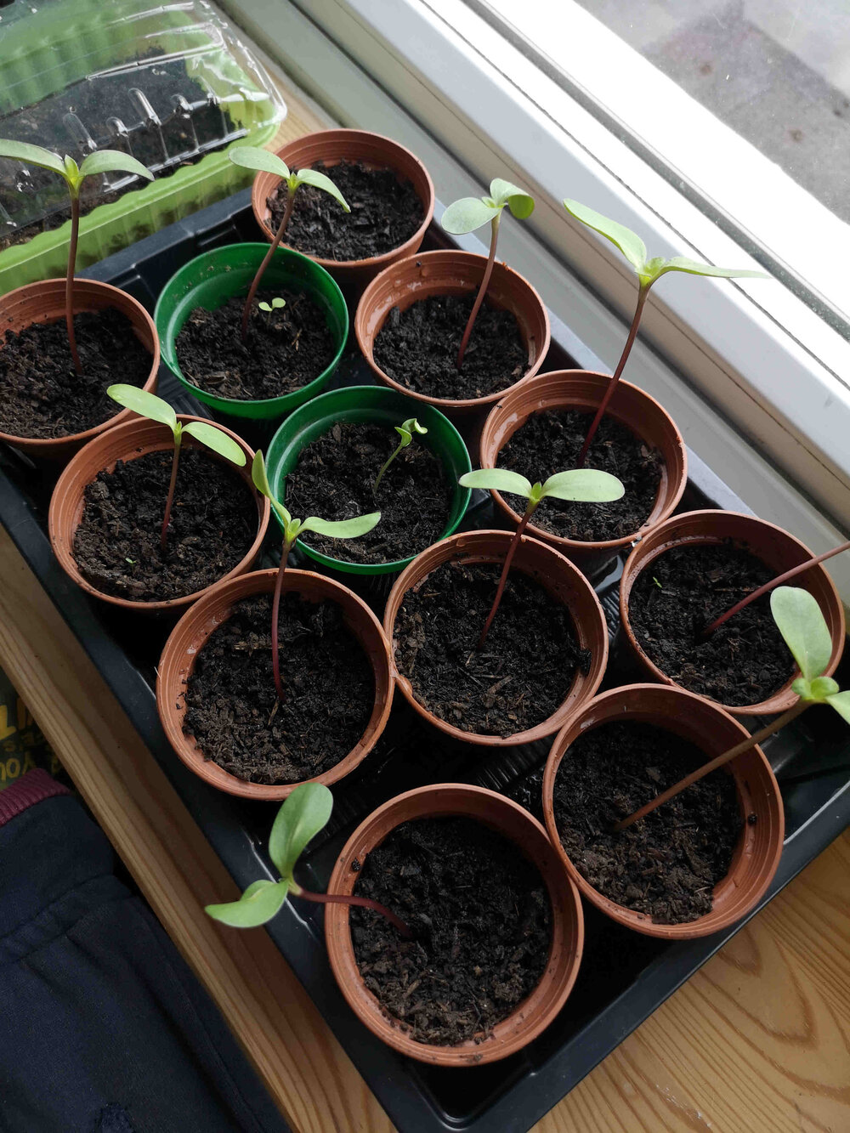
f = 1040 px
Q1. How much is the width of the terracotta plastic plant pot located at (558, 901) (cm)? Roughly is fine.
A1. 9

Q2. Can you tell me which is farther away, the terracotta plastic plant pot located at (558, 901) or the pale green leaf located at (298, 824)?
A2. terracotta plastic plant pot

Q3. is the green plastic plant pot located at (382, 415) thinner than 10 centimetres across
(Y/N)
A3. Y

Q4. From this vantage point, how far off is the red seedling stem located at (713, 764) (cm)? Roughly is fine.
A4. 34

